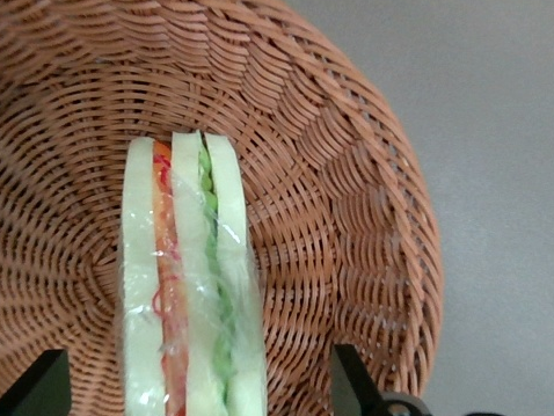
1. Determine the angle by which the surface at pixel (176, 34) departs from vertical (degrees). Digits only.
29
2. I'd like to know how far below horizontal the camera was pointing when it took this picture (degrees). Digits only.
81
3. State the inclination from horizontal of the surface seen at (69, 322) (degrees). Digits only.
4
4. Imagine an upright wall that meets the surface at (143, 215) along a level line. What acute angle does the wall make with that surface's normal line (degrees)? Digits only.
41
